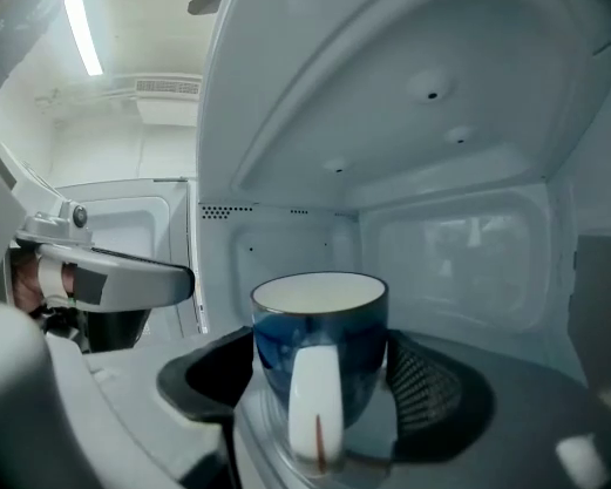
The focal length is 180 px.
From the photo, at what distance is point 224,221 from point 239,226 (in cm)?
2.1

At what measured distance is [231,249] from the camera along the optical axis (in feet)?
0.712

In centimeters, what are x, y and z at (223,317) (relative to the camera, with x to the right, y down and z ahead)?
(-10.5, 9.3, 20.8)

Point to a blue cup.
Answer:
(319, 347)

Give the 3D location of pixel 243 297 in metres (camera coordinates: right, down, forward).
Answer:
(-0.082, 0.070, 0.224)

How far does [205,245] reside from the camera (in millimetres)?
197

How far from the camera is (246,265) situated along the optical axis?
0.229m

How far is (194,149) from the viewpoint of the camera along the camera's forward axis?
2.582 m

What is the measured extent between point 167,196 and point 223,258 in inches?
3.99

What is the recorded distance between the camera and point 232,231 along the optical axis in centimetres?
21.7

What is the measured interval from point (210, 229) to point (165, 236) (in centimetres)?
5.6

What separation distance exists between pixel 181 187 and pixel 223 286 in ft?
0.431

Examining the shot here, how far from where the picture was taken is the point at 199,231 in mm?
192

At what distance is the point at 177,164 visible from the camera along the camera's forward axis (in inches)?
97.29

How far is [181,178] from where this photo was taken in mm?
181
